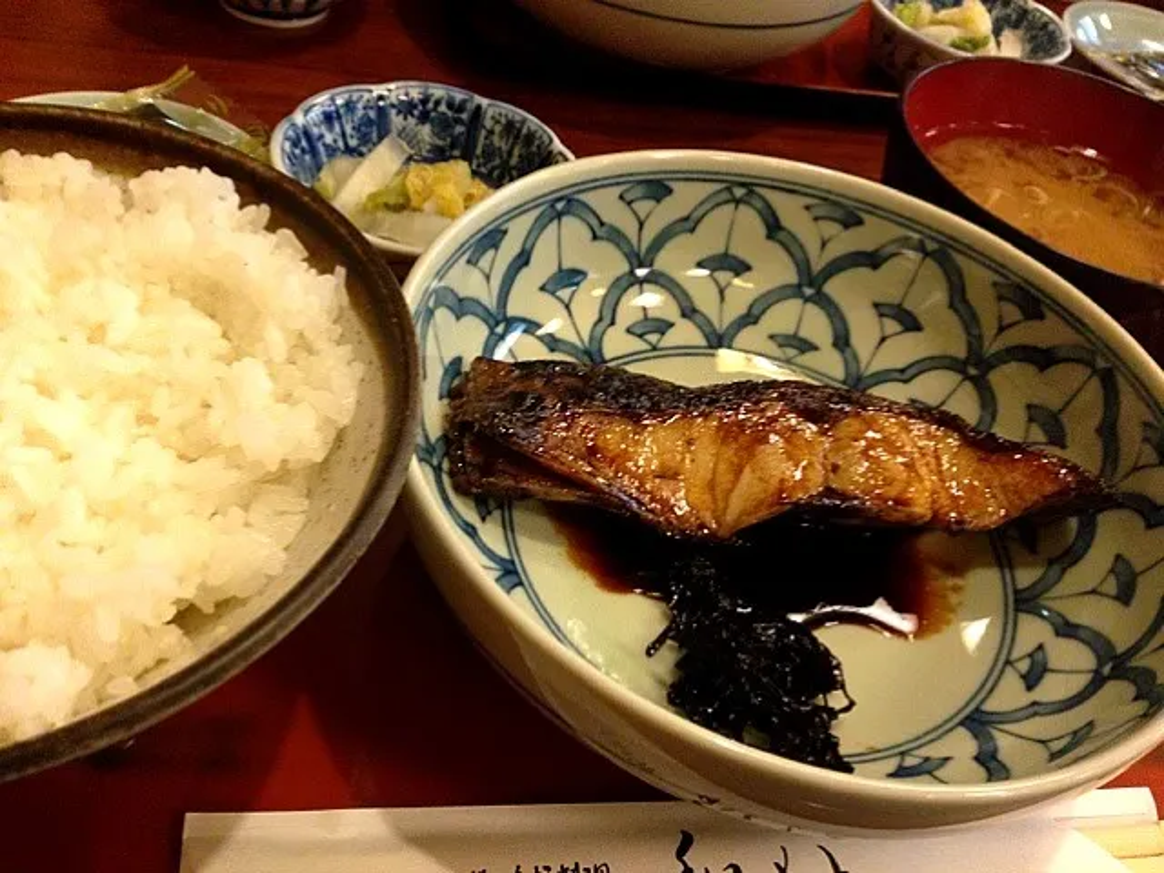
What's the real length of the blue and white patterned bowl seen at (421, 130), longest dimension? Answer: 8.9 cm
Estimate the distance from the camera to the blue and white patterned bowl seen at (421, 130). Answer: 48.2 cm
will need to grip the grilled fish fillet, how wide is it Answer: 3.9 cm
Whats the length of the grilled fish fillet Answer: 16.0 cm
